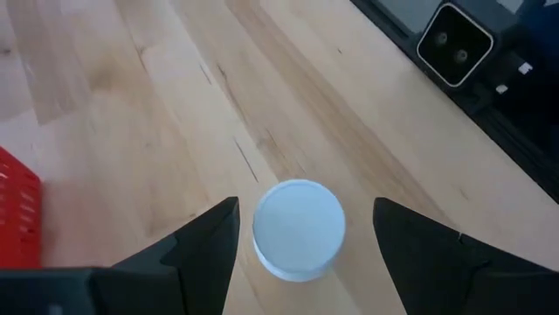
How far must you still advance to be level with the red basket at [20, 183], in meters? 0.058 m.
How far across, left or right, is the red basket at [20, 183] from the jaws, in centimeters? Left 16.9 cm.
